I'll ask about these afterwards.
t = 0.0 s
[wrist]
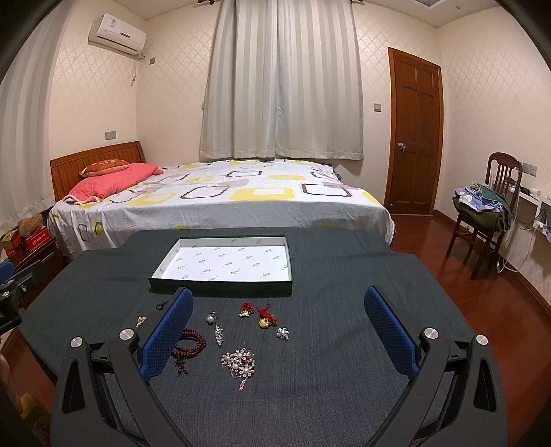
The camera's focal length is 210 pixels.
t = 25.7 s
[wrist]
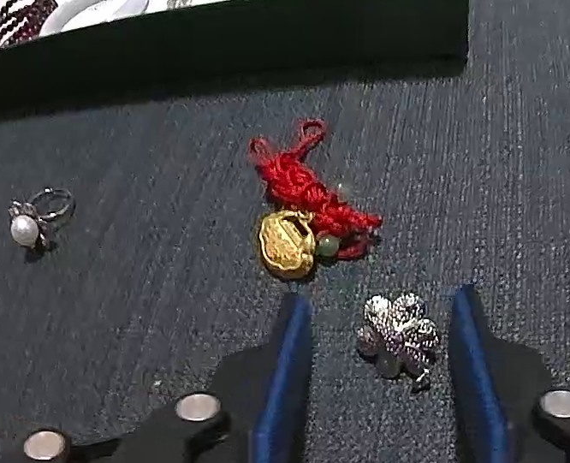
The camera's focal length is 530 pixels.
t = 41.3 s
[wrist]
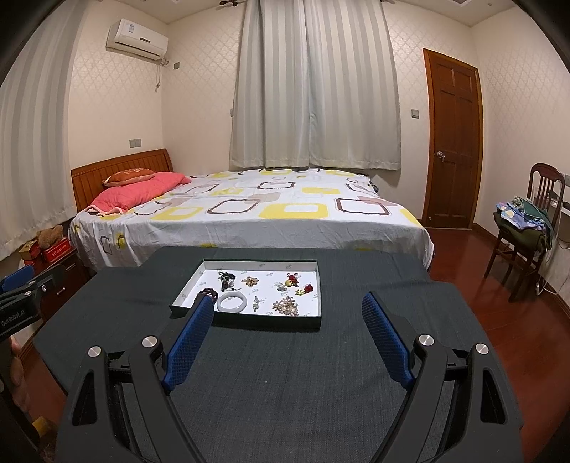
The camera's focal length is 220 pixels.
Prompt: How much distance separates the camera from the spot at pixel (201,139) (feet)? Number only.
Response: 6.8

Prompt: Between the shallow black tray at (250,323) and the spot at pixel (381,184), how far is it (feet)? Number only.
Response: 6.6

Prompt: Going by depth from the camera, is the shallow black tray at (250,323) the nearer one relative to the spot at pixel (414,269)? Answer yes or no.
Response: yes

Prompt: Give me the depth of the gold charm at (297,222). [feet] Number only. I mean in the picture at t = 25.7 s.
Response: 0.5

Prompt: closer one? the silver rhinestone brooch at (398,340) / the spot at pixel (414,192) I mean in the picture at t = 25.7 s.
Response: silver rhinestone brooch at (398,340)

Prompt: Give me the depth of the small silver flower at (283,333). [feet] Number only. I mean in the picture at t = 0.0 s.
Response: 1.1

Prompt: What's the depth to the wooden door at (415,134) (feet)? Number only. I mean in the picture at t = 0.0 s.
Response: 6.2

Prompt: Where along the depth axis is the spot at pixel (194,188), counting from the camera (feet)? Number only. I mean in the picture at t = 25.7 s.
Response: 0.6

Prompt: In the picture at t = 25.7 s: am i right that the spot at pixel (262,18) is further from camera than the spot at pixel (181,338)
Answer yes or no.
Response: yes

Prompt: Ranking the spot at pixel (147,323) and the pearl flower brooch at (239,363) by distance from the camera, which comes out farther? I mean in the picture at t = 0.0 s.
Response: pearl flower brooch at (239,363)

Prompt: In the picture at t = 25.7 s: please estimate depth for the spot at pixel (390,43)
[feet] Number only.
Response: 0.6

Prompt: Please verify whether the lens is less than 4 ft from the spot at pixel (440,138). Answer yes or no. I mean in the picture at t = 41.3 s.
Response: no

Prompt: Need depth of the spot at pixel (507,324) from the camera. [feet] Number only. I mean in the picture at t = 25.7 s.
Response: 0.4

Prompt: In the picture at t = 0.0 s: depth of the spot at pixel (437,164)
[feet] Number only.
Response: 6.6

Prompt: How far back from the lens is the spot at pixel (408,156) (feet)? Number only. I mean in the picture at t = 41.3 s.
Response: 6.1

